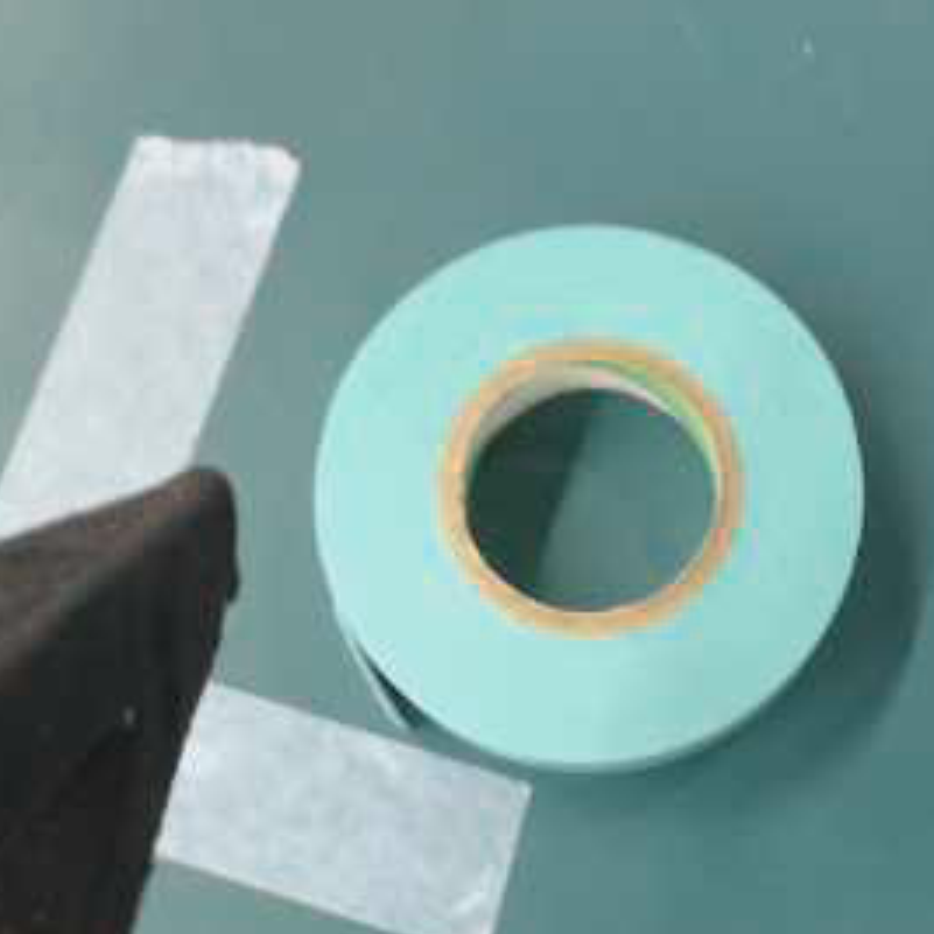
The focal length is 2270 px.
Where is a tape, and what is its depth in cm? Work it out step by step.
Pixel: (547, 313)
Opposite edges: (316, 498), (862, 498)
Size in the image = 862 - 316 = 546 px
Actual size ≈ 5.3 cm
Distance from the camera = focal length · actual size / size in the image = 2270 · 5.3 / 546 = 22.0 cm
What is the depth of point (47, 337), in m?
0.240
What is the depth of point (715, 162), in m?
0.242
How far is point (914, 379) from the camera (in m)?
0.236
